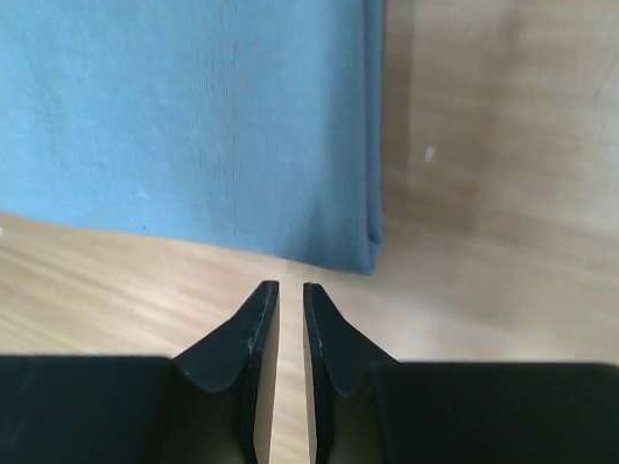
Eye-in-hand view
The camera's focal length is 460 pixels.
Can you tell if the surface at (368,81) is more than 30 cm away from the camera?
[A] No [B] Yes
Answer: [A]
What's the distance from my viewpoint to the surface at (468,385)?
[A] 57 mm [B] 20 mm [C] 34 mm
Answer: [C]
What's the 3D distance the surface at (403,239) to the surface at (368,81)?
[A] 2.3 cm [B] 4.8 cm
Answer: [B]
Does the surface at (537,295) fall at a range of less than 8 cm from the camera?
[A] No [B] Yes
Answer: [A]
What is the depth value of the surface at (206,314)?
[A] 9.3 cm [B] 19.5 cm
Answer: [B]
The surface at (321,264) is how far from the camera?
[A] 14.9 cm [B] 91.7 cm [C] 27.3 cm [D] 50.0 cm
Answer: [A]
